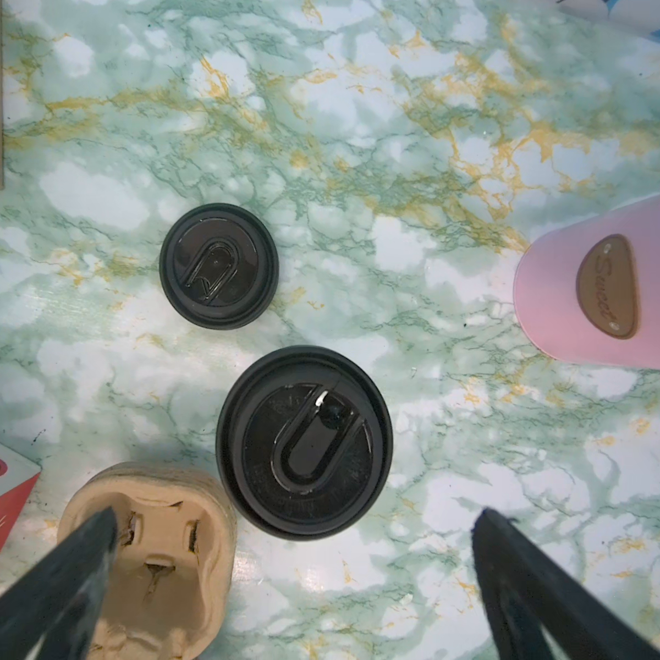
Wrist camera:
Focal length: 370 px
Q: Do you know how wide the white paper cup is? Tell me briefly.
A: In reality, the white paper cup is 3.3 in wide.
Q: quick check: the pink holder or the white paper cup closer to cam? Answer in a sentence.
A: For the pink holder versus the white paper cup, closer to the camera is the white paper cup.
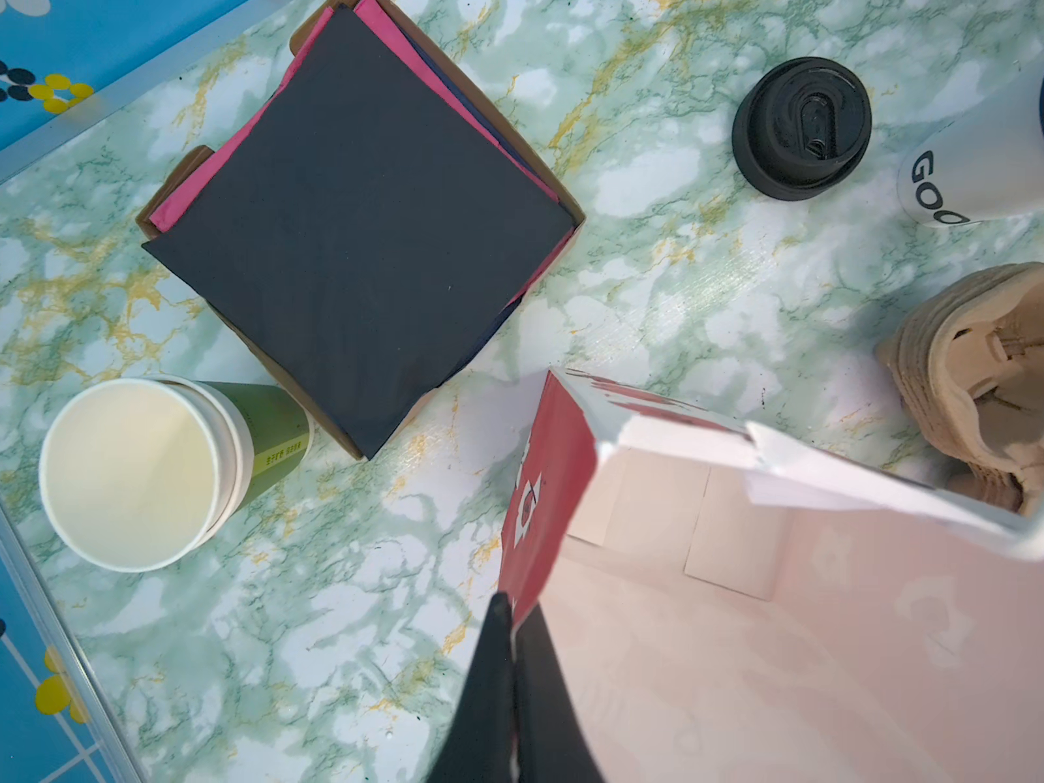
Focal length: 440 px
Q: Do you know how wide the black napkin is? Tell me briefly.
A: In reality, the black napkin is 7.8 in wide.
